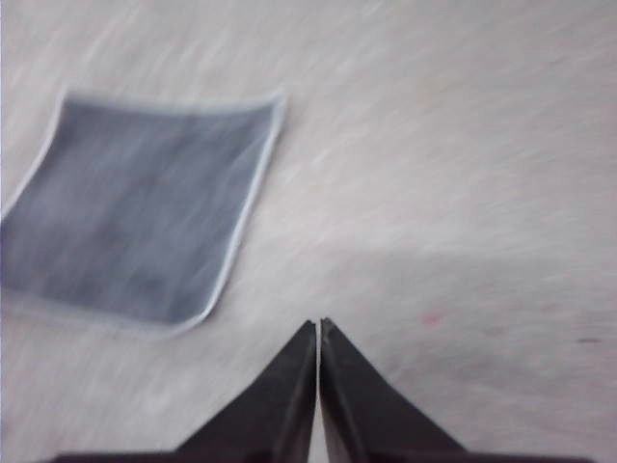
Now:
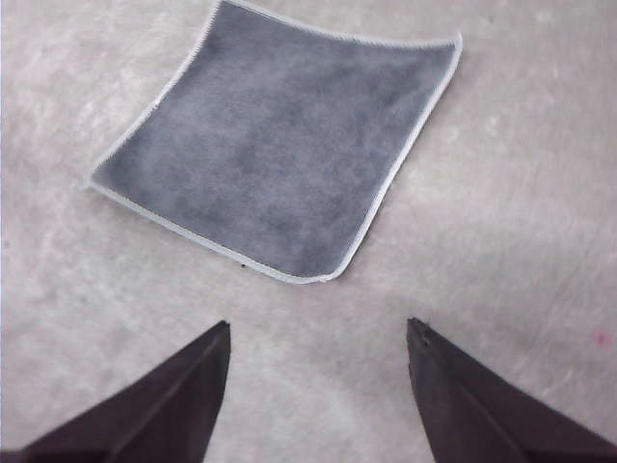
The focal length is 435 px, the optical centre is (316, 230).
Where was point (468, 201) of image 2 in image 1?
[308, 229]
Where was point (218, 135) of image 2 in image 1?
[77, 217]
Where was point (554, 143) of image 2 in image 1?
[368, 167]
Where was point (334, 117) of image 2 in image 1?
[185, 180]
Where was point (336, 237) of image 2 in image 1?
[201, 287]
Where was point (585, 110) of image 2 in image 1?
[387, 137]
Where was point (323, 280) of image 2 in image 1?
[193, 325]
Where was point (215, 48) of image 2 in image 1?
[67, 139]
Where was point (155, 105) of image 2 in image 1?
[11, 202]
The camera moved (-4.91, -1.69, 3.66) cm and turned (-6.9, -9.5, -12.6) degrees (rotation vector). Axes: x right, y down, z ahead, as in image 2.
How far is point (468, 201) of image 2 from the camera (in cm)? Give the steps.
Same point in image 1: (308, 229)
Lens distortion: small
With the camera's turn undone = (308, 229) rotated by (6.9, 9.5, 12.6) degrees = (387, 183)
Shift in x = 387 - 468 = -81 px
Pixels from centre = 387 - 316 = 71 px
Depth = (focal length · move right - pixels from centre · move ahead) / shift = (435 · (-4.91) - 71 · 3.66) / (-81) = (-2135.85 - 259.86) / (-81) = -2395.71 / (-81) = 29.6 cm
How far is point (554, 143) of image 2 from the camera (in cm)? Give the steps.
Same point in image 1: (368, 167)
Lens distortion: small
With the camera's turn undone = (368, 167) rotated by (6.9, 9.5, 12.6) degrees = (465, 131)
Shift in x = 465 - 554 = -89 px
Pixels from centre = 465 - 316 = 149 px
Depth = (focal length · move right - pixels from centre · move ahead) / shift = (435 · (-4.91) - 149 · 3.66) / (-89) = (-2135.85 - 545.34) / (-89) = -2681.19 / (-89) = 30.1 cm
